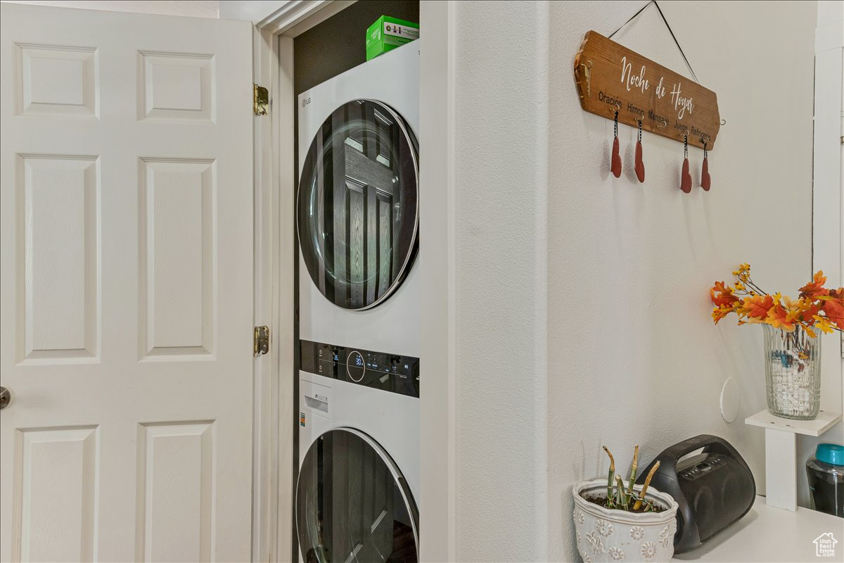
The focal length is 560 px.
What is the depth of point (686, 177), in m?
1.180
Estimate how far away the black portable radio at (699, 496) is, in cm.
105.4
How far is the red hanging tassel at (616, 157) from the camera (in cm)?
100.0
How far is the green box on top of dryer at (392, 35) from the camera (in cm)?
138.7
